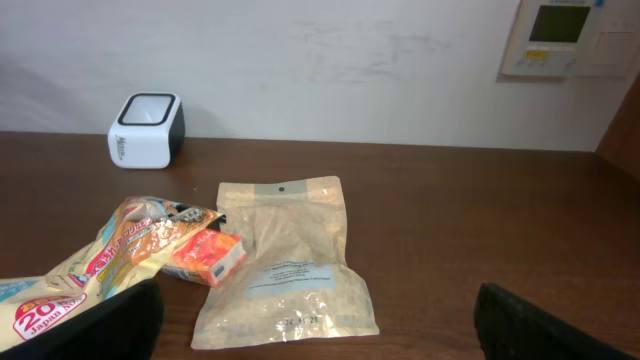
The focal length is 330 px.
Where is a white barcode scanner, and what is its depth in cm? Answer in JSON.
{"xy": [145, 138], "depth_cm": 48.5}
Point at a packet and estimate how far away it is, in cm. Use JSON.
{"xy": [210, 254], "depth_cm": 29.9}
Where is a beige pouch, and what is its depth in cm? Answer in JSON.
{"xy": [292, 296], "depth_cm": 26.4}
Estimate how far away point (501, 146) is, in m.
0.65
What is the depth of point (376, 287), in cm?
31.6
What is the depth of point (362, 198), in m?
0.46
